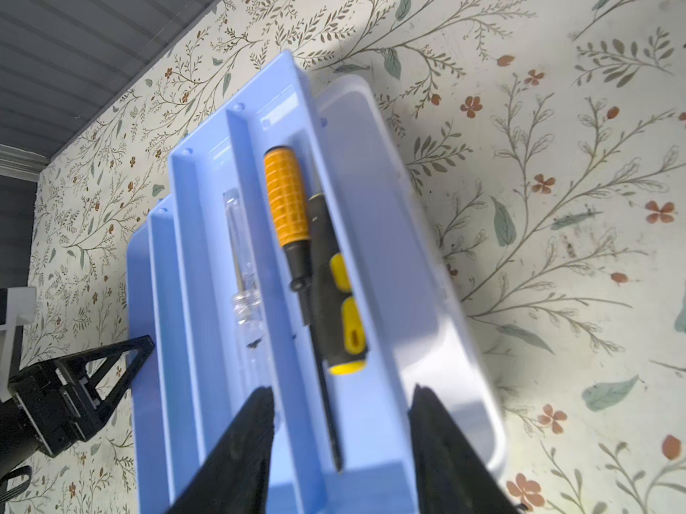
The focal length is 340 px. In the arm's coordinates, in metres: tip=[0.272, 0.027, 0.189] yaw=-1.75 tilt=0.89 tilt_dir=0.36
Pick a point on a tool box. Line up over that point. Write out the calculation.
Tool box: at (203, 251)
Where the gripper would land: (475, 346)
Offset right in the image ≈ -0.203 m
Offset up in the image ≈ 0.071 m
Image right, in the arm's axes = (cos(yaw), sin(yaw)) = (cos(-1.75), sin(-1.75)) = (-0.178, -0.984)
Image up, in the arm's axes = (-sin(yaw), cos(yaw)) = (0.984, -0.178)
Move = offset right * image right + offset up * image up = -0.203 * (-0.178, -0.984) + 0.071 * (0.984, -0.178) = (0.106, 0.187) m
Target = tip + move = (0.272, 0.027) + (0.106, 0.187) = (0.378, 0.214) m
Length of the move = sqrt(0.106^2 + 0.187^2) = 0.215 m
Lined up already (within 0.02 m)? 0.215 >= 0.02, so no
